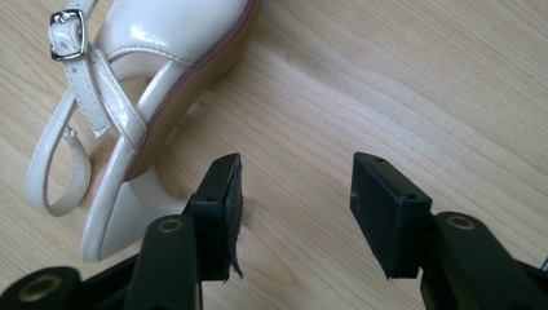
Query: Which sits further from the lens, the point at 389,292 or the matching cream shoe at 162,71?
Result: the point at 389,292
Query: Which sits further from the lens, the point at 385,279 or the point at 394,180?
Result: the point at 385,279
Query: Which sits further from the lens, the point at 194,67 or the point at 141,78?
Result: the point at 141,78
